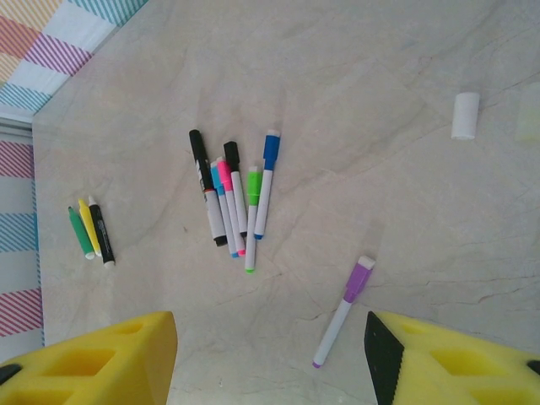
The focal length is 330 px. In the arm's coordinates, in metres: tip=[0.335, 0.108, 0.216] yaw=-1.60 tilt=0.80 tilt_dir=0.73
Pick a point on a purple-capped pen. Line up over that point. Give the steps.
Purple-capped pen: at (345, 311)
Going straight down, the gripper lands at: (422, 265)
Offset right in the picture ≈ -0.066 m
Offset up in the picture ≈ -0.044 m
Picture right, in the arm's axes = (cos(yaw), sin(yaw)) = (cos(-1.60), sin(-1.60)) = (-0.029, -1.000)
Picture up, in the arm's axes = (-sin(yaw), cos(yaw)) = (1.000, -0.029)
Move = offset right × picture right + offset up × picture up = -0.066 × (-0.029, -1.000) + (-0.044) × (1.000, -0.029) = (-0.042, 0.067) m
New position = tip + move = (0.335, 0.108) + (-0.042, 0.067) = (0.293, 0.175) m
Length of the move = √((-0.042)² + 0.067²) = 0.079 m
Already lined up (within 0.02 m)? 0.079 ≥ 0.02, so no
